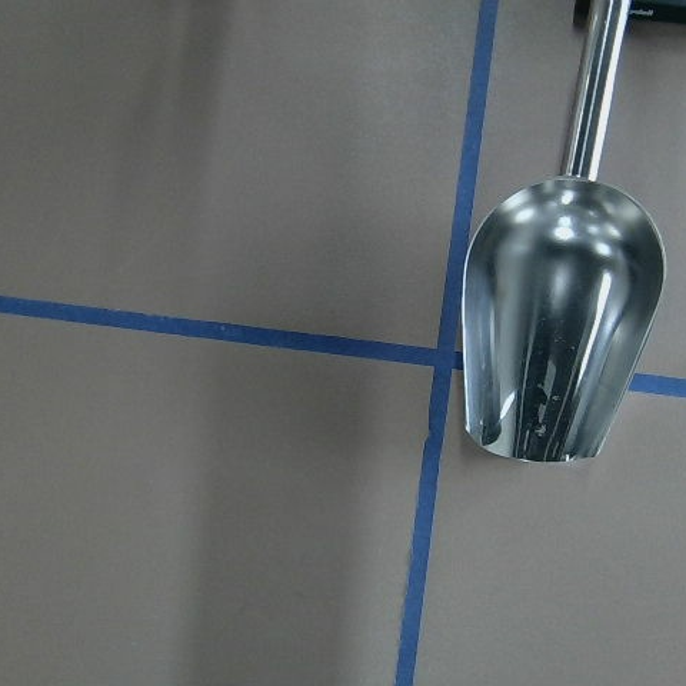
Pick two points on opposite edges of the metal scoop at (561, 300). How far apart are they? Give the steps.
Real span ~ 20.4 cm
Edges: (548, 463), (581, 58)
Apparent span = sqrt((581 - 548)**2 + (463 - 58)**2) = 406 px
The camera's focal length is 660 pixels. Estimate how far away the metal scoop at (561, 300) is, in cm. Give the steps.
Depth = focal length * real span / apparent span = 660 * 20.4 / 406 = 33.2 cm
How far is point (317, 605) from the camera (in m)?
0.363
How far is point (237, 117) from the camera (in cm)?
38.1
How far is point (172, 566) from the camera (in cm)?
36.9
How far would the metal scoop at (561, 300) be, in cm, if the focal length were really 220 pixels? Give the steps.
Depth = focal length * real span / apparent span = 220 * 20.4 / 406 = 11.1 cm
